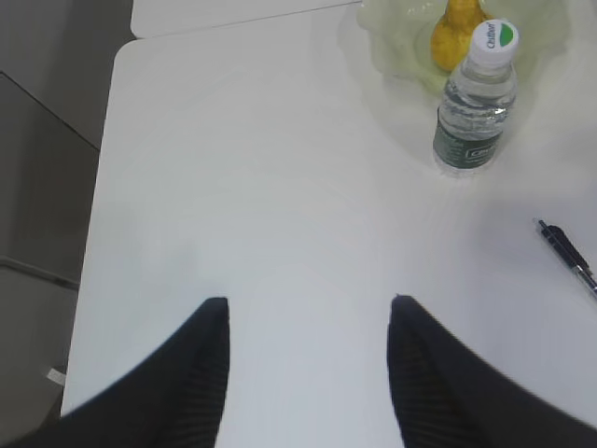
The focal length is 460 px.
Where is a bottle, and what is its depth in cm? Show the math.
Location: (479, 92)
Opposite edges: (446, 84), (510, 109)
Apparent size = sqrt((510 - 446)^2 + (109 - 84)^2) = 69 px
Real size: about 5.6 cm
Depth = focal length * real size / apparent size = 460 * 5.6 / 69 = 37.3 cm
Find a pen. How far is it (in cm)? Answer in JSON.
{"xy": [554, 235], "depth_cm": 43.1}
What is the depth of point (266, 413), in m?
0.426
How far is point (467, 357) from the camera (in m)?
0.088
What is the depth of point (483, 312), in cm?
42.4
